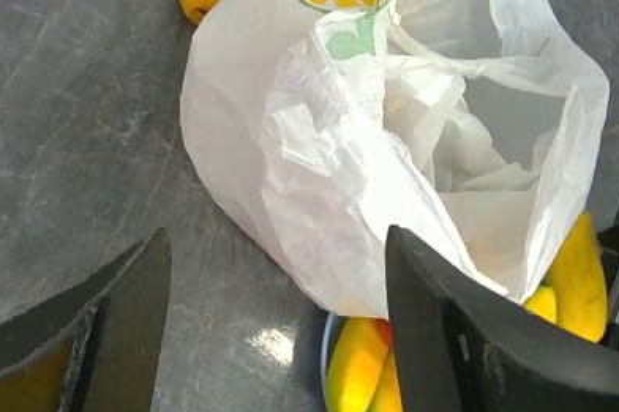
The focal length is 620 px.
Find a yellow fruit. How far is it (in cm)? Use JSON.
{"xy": [360, 352], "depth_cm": 41.6}
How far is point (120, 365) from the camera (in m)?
0.10
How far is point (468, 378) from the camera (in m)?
0.09
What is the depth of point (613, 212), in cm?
59.7
